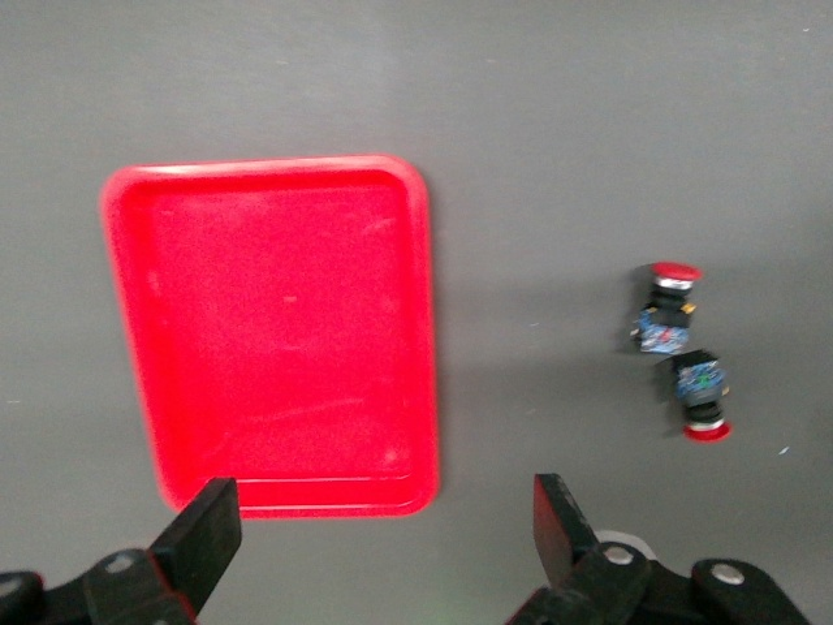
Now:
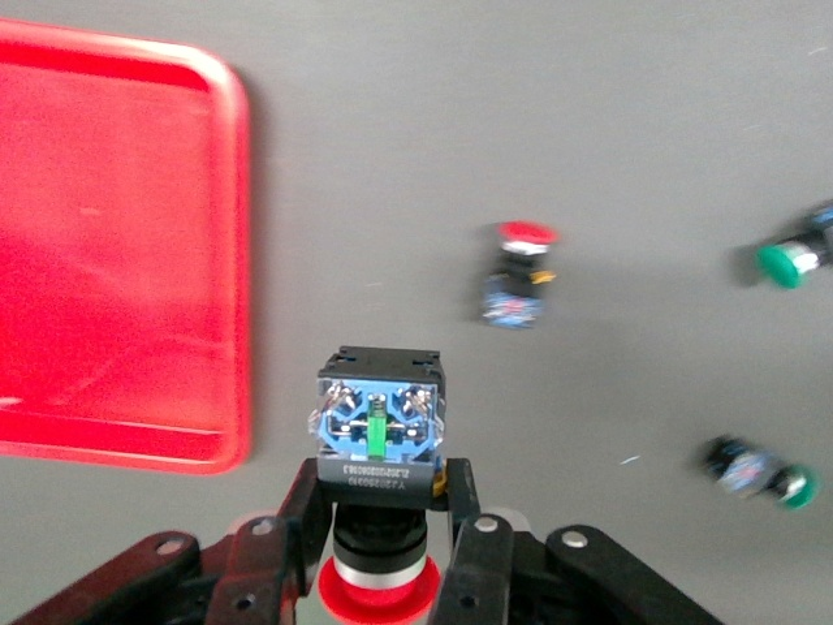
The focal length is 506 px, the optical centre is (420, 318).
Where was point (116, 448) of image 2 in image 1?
[321, 502]
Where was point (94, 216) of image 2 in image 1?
[294, 303]
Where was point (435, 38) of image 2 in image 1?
[571, 114]
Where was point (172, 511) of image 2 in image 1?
[364, 555]
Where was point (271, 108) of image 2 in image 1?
[438, 192]
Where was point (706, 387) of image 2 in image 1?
out of view
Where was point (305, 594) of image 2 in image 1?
on the gripper
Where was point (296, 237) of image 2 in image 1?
[465, 295]
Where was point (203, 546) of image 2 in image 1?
[393, 585]
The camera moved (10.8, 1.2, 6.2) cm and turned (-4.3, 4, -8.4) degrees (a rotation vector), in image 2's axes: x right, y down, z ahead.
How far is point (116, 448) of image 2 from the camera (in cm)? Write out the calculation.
In image 1: (321, 502)
Lens distortion: small
With the camera's turn undone = (321, 502) rotated by (4.3, -4, 8.4) degrees = (263, 444)
Disparity in x = 263 - 116 = 147 px
Pixels from centre = 263 - 420 = -157 px
Depth = (focal length * move right - pixels from centre * move ahead) / disparity = (506 * 10.8 - (-157) * 6.2) / 147 = (5464.8 - (-973.4)) / 147 = 6438.2 / 147 = 43.8 cm
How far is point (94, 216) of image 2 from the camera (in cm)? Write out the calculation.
In image 1: (294, 303)
Lens distortion: small
With the camera's turn undone = (294, 303) rotated by (4.3, -4, 8.4) degrees = (261, 243)
Disparity in x = 261 - 94 = 167 px
Pixels from centre = 261 - 420 = -159 px
Depth = (focal length * move right - pixels from centre * move ahead) / disparity = (506 * 10.8 - (-159) * 6.2) / 167 = (5464.8 - (-985.8)) / 167 = 6450.6 / 167 = 38.6 cm
